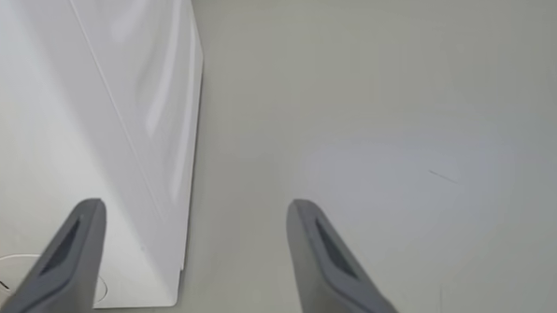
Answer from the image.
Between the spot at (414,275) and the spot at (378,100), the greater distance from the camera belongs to the spot at (378,100).
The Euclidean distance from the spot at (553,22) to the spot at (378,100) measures 26 centimetres.
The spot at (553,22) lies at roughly 66 centimetres from the camera.
